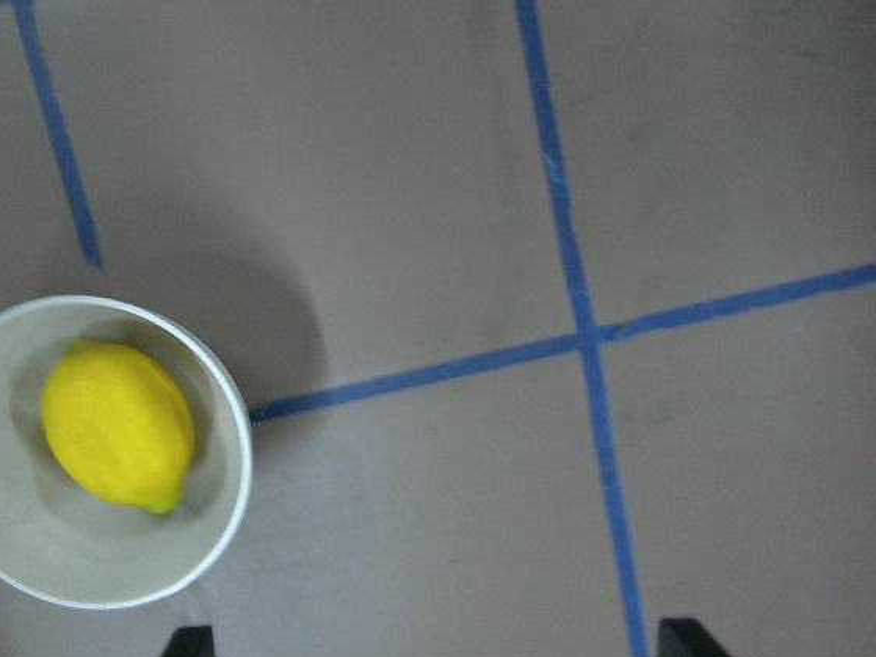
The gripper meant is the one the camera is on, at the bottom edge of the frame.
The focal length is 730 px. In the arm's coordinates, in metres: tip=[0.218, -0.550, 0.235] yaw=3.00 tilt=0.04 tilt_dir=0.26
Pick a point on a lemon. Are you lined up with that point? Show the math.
Lemon: at (115, 414)
Where the gripper would land: (418, 426)
Gap right in the picture ≈ -0.142 m
Gap up in the picture ≈ 0.019 m
Picture right, in the arm's axes = (cos(yaw), sin(yaw)) = (cos(3.00), sin(3.00)) = (-0.990, 0.141)
Picture up, in the arm's axes = (-sin(yaw), cos(yaw)) = (-0.141, -0.990)
Move = gap right × picture right + gap up × picture up = -0.142 × (-0.990, 0.141) + 0.019 × (-0.141, -0.990) = (0.138, -0.039) m
New position = tip + move = (0.218, -0.550) + (0.138, -0.039) = (0.356, -0.589) m
Length of the move = √(0.138² + (-0.039)²) = 0.143 m
Lined up (within 0.02 m)? 0.143 ≥ 0.02, so no
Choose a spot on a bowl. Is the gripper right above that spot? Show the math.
Bowl: at (72, 549)
Where the gripper would land: (418, 426)
Gap right in the picture ≈ -0.179 m
Gap up in the picture ≈ -0.055 m
Picture right, in the arm's axes = (cos(yaw), sin(yaw)) = (cos(3.00), sin(3.00)) = (-0.990, 0.141)
Picture up, in the arm's axes = (-sin(yaw), cos(yaw)) = (-0.141, -0.990)
Move = gap right × picture right + gap up × picture up = -0.179 × (-0.990, 0.141) + (-0.055) × (-0.141, -0.990) = (0.185, 0.029) m
New position = tip + move = (0.218, -0.550) + (0.185, 0.029) = (0.403, -0.521) m
Length of the move = √(0.185² + 0.029²) = 0.187 m
Lined up (within 0.02 m)? 0.187 ≥ 0.02, so no
